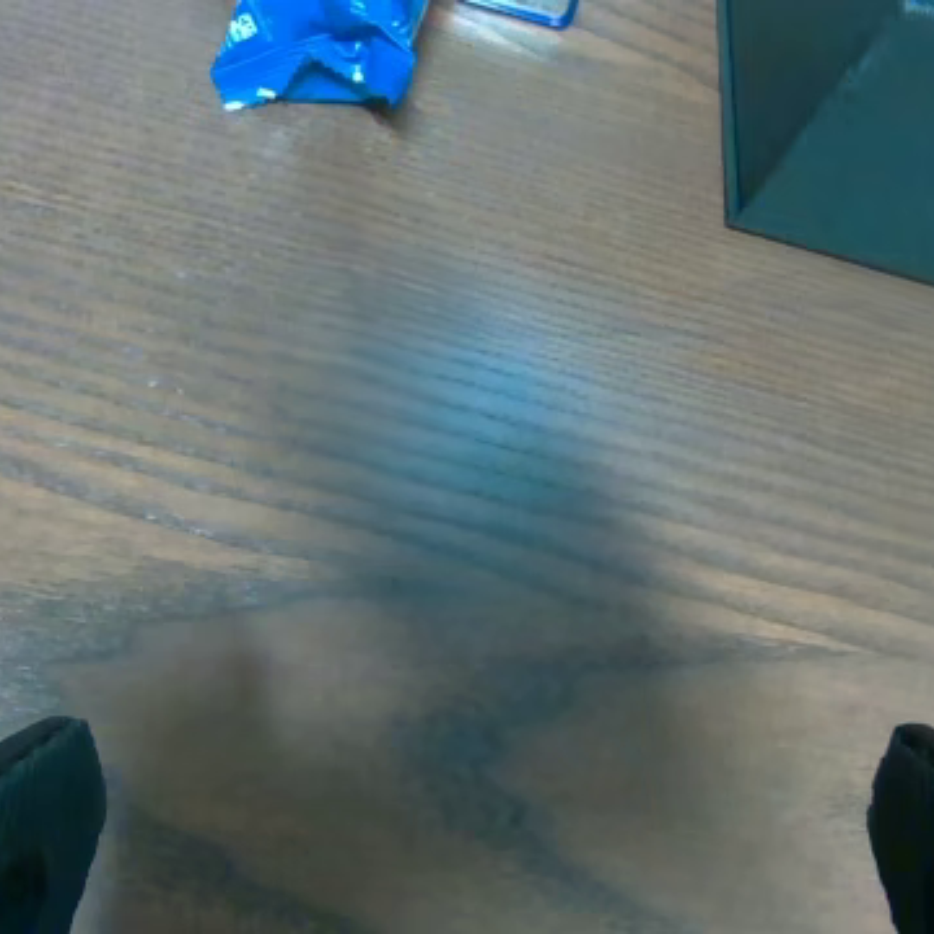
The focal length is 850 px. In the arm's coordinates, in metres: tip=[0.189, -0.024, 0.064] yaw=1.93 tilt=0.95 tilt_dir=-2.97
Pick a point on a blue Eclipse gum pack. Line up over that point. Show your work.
Blue Eclipse gum pack: at (310, 50)
Going straight down, the gripper lands at: (370, 817)
Offset right in the picture ~ -0.033 m
Offset up in the picture ~ 0.192 m
Picture right, in the arm's axes = (cos(yaw), sin(yaw)) = (cos(1.93), sin(1.93)) = (-0.352, 0.936)
Picture up, in the arm's axes = (-sin(yaw), cos(yaw)) = (-0.936, -0.352)
Move = offset right * picture right + offset up * picture up = -0.033 * (-0.352, 0.936) + 0.192 * (-0.936, -0.352) = (-0.168, -0.098) m
Target = tip + move = (0.189, -0.024) + (-0.168, -0.098) = (0.021, -0.122) m
Length of the move = sqrt((-0.168)**2 + (-0.098)**2) = 0.194 m
Lined up to begin with (within 0.02 m)? 0.194 >= 0.02, so no
